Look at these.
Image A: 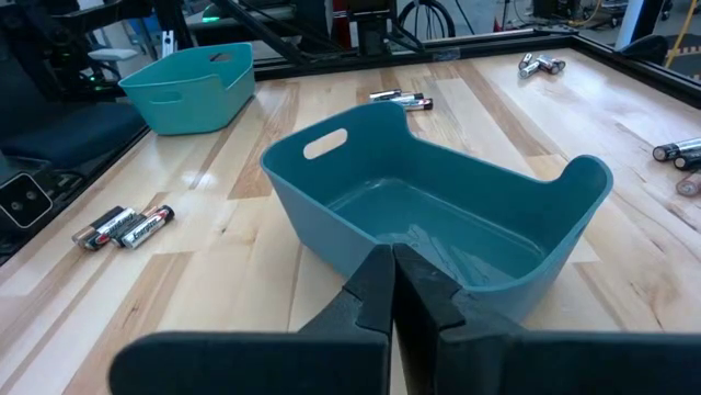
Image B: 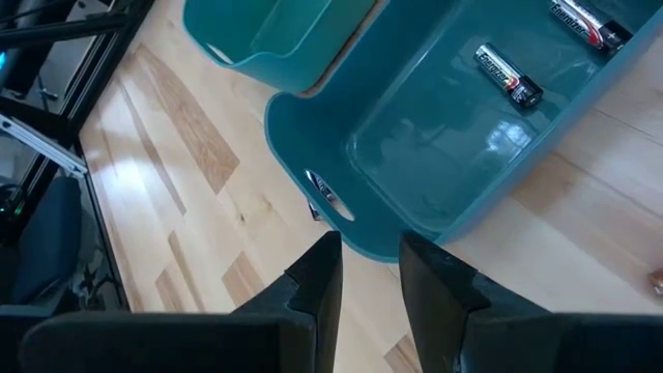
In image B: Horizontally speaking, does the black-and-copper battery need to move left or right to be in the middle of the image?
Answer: Left
